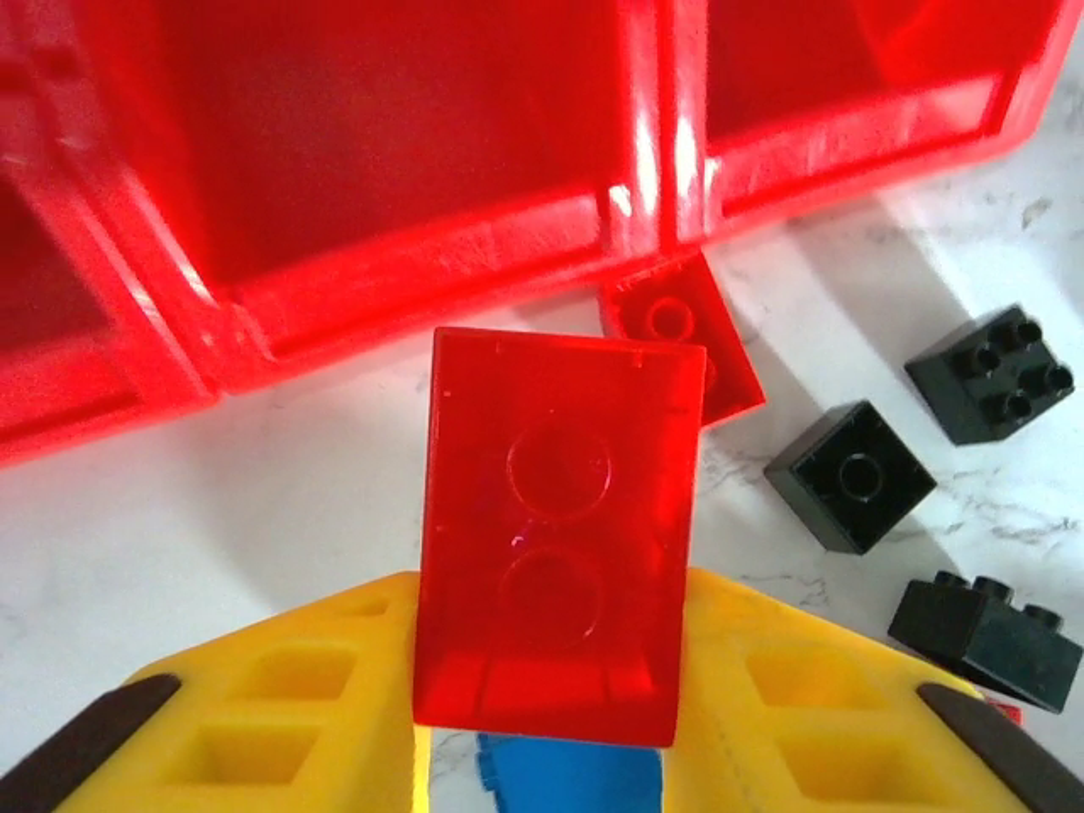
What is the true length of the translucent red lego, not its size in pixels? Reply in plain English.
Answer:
Based on the photo, the length of the translucent red lego is estimated at 1.9 inches.
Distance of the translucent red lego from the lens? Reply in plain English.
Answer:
The z-distance from the camera to the translucent red lego is 3.1 inches.
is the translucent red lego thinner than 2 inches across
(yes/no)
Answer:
Yes.
